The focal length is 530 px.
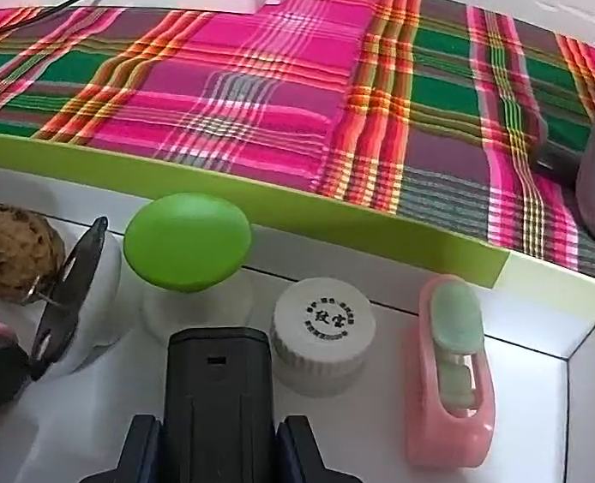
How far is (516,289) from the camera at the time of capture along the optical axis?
0.14 meters

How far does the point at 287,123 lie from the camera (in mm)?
227

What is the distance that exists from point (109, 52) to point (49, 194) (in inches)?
5.79

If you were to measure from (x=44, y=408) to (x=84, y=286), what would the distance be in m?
0.04

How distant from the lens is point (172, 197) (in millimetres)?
140

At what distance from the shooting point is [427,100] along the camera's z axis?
0.843 ft

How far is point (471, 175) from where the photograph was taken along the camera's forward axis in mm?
212

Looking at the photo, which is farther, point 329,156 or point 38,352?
point 329,156

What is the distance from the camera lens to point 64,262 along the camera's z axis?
14.3 cm

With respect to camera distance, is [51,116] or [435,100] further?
[435,100]

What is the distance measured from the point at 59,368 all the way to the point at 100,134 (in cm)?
12.2

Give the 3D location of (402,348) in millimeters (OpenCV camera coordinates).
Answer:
(31, 30, 148)

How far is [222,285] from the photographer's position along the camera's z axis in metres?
0.14

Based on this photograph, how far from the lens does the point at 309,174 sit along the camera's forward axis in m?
0.20

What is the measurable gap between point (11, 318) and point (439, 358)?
0.406ft

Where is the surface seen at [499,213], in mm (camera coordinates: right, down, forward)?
(80, -12, 197)

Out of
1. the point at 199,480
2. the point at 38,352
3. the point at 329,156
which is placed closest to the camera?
the point at 199,480

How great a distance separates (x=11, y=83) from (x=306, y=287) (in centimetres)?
21.8

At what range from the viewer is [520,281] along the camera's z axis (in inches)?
5.34

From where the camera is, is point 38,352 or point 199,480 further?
point 38,352

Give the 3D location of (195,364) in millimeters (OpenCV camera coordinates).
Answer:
(-23, 28, 116)

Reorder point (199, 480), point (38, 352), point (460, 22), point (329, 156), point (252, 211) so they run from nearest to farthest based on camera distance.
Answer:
1. point (199, 480)
2. point (38, 352)
3. point (252, 211)
4. point (329, 156)
5. point (460, 22)

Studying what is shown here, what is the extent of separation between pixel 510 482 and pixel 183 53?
0.26 meters
